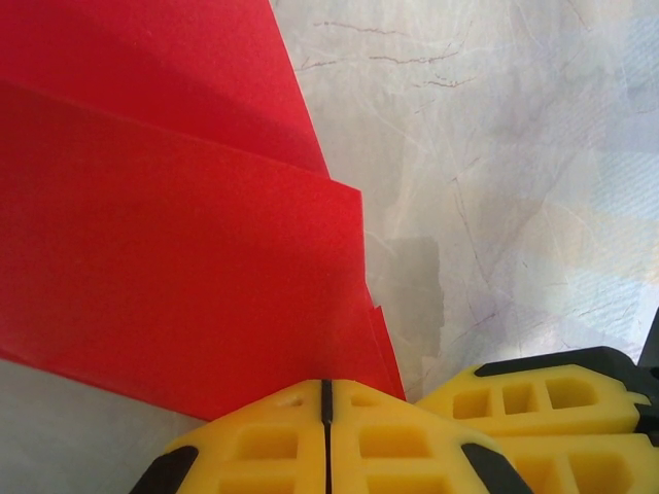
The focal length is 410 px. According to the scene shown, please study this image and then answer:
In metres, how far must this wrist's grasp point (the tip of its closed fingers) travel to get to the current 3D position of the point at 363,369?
0.01

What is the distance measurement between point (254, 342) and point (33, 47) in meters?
0.06

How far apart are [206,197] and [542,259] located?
0.14 m

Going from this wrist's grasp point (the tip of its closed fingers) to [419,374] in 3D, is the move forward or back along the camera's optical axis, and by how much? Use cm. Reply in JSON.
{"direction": "forward", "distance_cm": 2.7}

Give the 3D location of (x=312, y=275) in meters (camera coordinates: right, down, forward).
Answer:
(-0.002, 0.005, 0.080)

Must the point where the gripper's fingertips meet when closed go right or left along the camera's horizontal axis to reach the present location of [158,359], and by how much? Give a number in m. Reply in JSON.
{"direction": "left", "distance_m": 0.028}

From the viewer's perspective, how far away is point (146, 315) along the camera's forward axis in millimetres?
62

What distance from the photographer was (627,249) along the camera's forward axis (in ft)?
0.73

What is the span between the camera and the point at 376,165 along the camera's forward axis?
89 millimetres

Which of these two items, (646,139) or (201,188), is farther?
(646,139)

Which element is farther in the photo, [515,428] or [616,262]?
[616,262]

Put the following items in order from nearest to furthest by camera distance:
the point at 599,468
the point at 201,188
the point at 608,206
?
the point at 201,188, the point at 599,468, the point at 608,206

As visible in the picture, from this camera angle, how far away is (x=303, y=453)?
61mm

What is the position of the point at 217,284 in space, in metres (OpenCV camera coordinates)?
(-0.018, 0.006, 0.068)

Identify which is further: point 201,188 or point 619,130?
point 619,130

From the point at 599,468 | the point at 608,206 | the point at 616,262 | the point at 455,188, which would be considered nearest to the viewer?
the point at 599,468

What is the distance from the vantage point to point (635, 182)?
205mm

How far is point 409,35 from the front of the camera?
85 mm

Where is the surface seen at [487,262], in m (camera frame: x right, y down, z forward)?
(0.053, 0.005, 0.129)

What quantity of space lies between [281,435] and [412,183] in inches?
2.46

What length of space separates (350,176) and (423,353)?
0.06 metres

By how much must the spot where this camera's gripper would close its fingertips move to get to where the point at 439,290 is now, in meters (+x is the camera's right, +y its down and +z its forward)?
(0.032, -0.023, 0.023)

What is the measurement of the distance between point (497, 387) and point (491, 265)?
40mm

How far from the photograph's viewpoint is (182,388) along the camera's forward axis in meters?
0.07

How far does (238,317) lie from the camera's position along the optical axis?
7.3 cm

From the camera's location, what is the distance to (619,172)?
18.6cm
